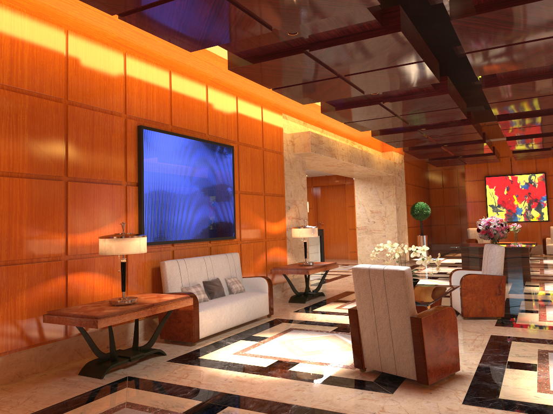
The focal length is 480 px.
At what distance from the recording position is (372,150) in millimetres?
14184

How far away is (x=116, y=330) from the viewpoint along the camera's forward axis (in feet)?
17.6

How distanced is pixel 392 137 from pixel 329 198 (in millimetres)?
6676

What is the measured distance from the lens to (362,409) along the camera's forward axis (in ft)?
11.2

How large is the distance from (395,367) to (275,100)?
603cm

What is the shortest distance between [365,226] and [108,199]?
1095 cm

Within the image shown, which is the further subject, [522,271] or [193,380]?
[522,271]

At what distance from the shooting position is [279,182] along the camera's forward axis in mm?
8882

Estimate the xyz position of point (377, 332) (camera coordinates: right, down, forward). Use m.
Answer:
(0.86, 1.23, 4.06)

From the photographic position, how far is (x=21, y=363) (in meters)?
4.39

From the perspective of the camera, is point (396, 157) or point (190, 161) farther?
point (396, 157)

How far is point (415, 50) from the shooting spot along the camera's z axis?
5496 millimetres

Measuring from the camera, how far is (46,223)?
15.3ft

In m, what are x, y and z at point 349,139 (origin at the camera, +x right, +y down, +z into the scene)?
(1.89, -1.25, 12.48)

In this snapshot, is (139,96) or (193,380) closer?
(193,380)

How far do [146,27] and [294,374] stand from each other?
139 inches

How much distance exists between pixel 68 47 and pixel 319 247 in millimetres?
10366

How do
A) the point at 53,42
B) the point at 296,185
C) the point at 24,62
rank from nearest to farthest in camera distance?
the point at 24,62
the point at 53,42
the point at 296,185

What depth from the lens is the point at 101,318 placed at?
13.5 feet

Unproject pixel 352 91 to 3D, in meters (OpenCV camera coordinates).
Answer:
(1.14, -1.44, 7.17)

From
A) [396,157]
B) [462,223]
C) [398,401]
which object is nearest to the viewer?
[398,401]

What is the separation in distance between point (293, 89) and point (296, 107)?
9.47ft

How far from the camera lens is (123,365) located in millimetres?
4707
